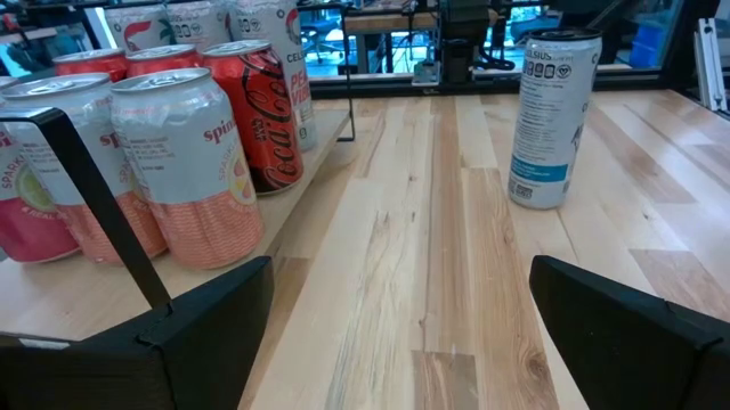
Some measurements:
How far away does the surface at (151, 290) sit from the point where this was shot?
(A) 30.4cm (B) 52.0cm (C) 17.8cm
C
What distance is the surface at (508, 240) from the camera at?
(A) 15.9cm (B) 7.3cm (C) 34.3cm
C
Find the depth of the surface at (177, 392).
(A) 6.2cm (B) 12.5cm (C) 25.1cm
A
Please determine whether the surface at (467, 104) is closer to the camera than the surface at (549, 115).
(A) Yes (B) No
B
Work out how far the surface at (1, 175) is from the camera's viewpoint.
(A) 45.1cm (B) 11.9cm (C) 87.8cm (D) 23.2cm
D
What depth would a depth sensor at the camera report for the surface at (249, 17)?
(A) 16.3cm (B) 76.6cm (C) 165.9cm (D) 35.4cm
D
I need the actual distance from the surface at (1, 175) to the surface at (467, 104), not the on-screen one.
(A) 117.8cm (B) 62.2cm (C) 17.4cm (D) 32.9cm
B
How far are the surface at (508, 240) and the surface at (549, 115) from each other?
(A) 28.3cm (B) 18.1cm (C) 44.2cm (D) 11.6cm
D
